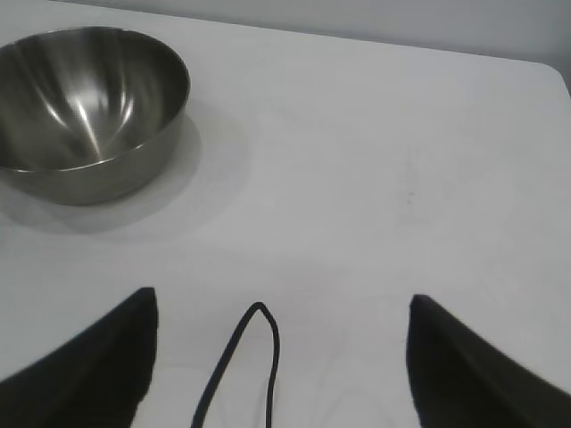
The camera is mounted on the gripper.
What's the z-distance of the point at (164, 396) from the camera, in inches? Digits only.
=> 12.4
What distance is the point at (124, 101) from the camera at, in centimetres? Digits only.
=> 48.8
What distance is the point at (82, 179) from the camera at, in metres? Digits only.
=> 0.352
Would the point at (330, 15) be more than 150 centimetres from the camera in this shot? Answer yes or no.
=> no
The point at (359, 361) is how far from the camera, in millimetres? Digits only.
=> 336
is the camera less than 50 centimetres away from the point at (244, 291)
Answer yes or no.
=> yes
